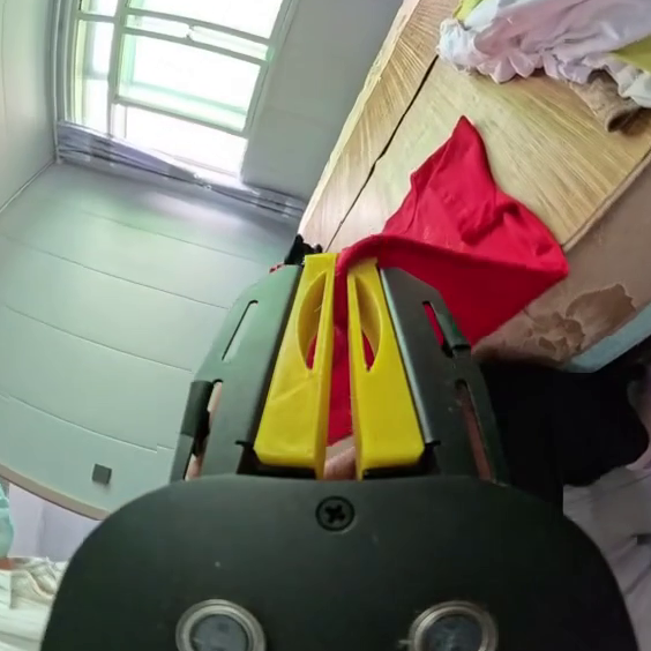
From where this photo was taken, how far away is the spot at pixel (299, 517)? (in m) Digits only. 0.05
is the spot at pixel (383, 465) closer than 0.15 m to the camera
Yes or no? Yes
depth of the spot at pixel (81, 361)
(in m) Digits only. 1.81
How distant is the spot at pixel (311, 14) from the spot at pixel (81, 361)? (in m) Digits only. 2.82
